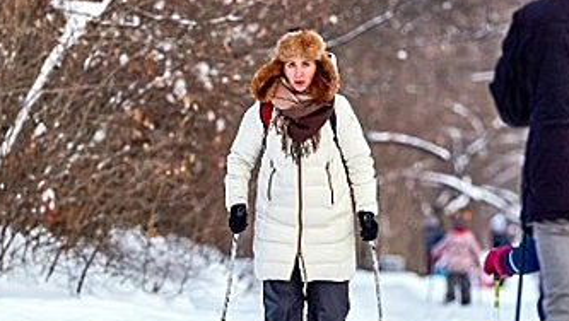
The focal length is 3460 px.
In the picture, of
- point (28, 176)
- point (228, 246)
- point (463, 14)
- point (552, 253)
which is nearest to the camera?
point (552, 253)

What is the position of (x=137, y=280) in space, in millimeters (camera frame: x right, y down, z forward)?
(-1317, 1080, 30975)

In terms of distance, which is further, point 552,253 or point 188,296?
point 188,296

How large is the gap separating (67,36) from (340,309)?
10.0m

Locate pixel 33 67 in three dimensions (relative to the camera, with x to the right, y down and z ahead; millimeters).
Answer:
(-1991, -738, 27408)

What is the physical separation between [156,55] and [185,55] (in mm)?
741

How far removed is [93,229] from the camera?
29.9 metres

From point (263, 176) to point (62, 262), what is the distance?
39.5 ft

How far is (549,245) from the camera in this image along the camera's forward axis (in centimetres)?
1167

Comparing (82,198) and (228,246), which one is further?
(228,246)

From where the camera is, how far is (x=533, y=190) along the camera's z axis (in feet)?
38.5

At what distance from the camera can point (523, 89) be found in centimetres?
1197

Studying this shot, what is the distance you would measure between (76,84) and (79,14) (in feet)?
2.62

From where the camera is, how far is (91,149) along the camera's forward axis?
29.1m

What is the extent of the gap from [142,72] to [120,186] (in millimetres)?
1096

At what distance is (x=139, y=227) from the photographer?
30.9 metres

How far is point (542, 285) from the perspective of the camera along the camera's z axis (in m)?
12.0

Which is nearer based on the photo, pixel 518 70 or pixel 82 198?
pixel 518 70

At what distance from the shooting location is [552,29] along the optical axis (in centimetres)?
1170

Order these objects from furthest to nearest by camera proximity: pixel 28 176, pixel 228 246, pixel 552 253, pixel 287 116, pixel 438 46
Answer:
pixel 438 46
pixel 228 246
pixel 28 176
pixel 287 116
pixel 552 253

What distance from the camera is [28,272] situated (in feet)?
91.3

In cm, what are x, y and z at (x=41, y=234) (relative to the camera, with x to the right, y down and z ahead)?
(-199, 61, 2830)

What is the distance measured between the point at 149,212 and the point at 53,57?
16.2ft
